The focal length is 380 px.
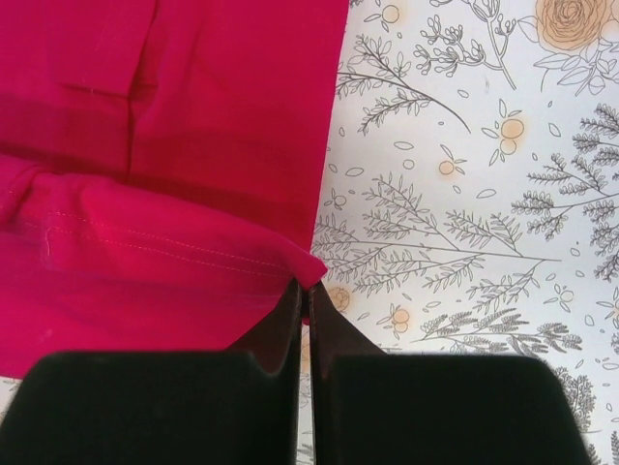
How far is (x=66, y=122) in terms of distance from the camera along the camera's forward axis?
209 mm

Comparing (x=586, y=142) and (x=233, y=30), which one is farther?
(x=586, y=142)

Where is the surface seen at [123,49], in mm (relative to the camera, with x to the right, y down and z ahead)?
(-96, -96, 194)

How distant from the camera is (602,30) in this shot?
20.3 cm

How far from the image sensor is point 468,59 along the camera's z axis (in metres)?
0.207

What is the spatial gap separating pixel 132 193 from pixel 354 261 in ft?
0.438

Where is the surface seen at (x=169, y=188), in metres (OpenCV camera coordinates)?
(-0.079, -0.027, 0.214)

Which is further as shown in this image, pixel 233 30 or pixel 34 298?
pixel 34 298

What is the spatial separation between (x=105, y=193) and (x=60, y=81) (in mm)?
90

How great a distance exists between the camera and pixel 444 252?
235 millimetres

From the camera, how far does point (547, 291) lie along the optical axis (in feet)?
0.785

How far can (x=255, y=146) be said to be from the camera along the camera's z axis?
0.692ft

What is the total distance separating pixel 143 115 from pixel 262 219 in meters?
0.085

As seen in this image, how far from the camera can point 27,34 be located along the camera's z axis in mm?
199

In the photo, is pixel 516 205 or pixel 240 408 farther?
pixel 516 205

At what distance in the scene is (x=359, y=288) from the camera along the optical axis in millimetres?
242

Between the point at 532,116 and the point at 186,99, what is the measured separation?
19.3 cm

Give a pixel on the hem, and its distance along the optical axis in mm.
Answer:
[290, 260], 141 mm
